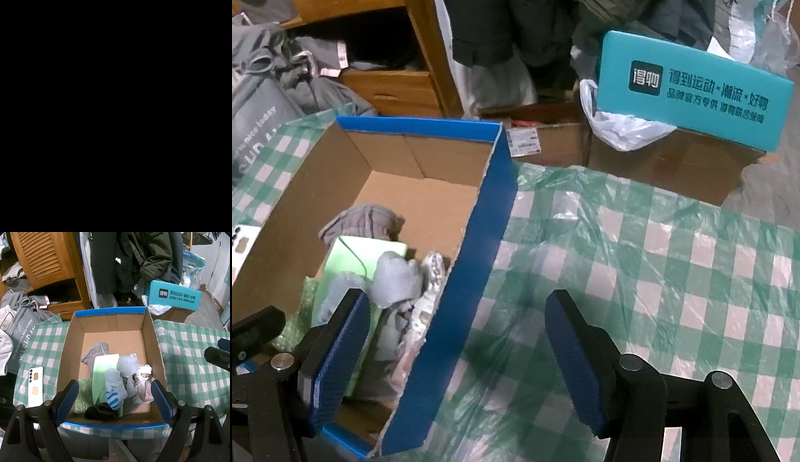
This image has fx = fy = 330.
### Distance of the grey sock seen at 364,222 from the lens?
The grey sock seen at 364,222 sits 33.7 centimeters from the camera.

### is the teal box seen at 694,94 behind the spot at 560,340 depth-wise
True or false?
true

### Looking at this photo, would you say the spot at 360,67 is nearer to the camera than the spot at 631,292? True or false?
false

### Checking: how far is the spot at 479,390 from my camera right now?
The distance from the camera to the spot at 479,390 comes out to 28.7 centimeters.

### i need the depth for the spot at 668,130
The estimated depth of the spot at 668,130 from the camera is 49.2 centimeters.

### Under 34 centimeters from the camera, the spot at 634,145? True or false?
false

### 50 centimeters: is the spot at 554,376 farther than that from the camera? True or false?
false

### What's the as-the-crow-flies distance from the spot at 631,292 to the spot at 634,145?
distance from the spot at 631,292 to the spot at 634,145 is roughly 28.3 centimeters

